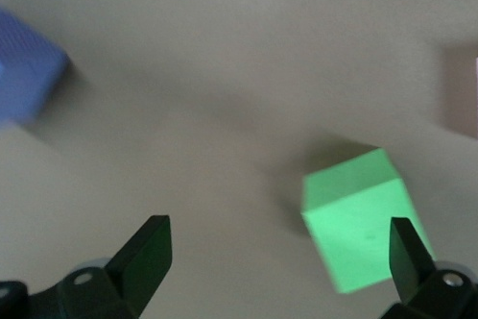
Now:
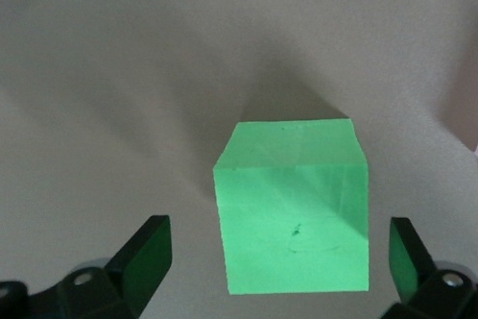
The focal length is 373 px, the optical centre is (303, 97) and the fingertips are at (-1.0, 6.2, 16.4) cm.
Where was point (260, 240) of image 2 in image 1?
[349, 251]
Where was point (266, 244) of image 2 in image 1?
[354, 252]
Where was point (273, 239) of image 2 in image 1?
[357, 248]
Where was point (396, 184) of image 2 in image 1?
[431, 182]
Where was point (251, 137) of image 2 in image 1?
[318, 185]
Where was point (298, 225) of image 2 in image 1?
[371, 233]
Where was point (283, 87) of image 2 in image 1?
[328, 143]
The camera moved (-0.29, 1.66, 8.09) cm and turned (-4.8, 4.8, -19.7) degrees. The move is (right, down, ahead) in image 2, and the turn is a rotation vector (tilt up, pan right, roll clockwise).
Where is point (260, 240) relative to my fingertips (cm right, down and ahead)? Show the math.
Same point in image 1: (349, 251)
Lens distortion: small
Corrected for the turn = (349, 251) rotated by (4.8, -4.8, 19.7) degrees = (270, 217)
Parallax in y = 217 - 240 = -23 px
Pixels from centre = 217 - 97 = 120 px
Depth = (focal length * move down - pixels from centre * move ahead) / parallax = (373 * 1.66 - 120 * 8.09) / (-23) = (619.18 - 970.8) / (-23) = -351.62 / (-23) = 15.3 cm
Right of the camera = (x - centre x) * depth / focal length = (260 - 303) * 15.3 / 373 = -1.8 cm
Down from the camera = (y - centre y) * depth / focal length = (240 - 97) * 15.3 / 373 = 5.9 cm
From the fingertips = (right, down, depth) - fingertips = (-1.8, 5.9, 15.3) - (-1.0, 6.2, 16.4) = (-0.8, -0.3, -1.1) cm
Is that point where the fingertips would close? yes
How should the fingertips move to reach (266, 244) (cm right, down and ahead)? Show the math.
Same point in image 1: (354, 252)
Lens distortion: small
Corrected for the turn = (354, 252) rotated by (4.8, -4.8, 19.7) degrees = (274, 219)
Parallax in y = 219 - 244 = -25 px
Pixels from centre = 219 - 97 = 122 px
Depth = (focal length * move down - pixels from centre * move ahead) / parallax = (373 * 1.66 - 122 * 8.09) / (-25) = (619.18 - 986.98) / (-25) = -367.8 / (-25) = 14.7 cm
Right of the camera = (x - centre x) * depth / focal length = (266 - 303) * 14.7 / 373 = -1.5 cm
Down from the camera = (y - centre y) * depth / focal length = (244 - 97) * 14.7 / 373 = 5.8 cm
From the fingertips = (right, down, depth) - fingertips = (-1.5, 5.8, 14.7) - (-1.0, 6.2, 16.4) = (-0.5, -0.4, -1.7) cm
Is that point where the fingertips would close? yes
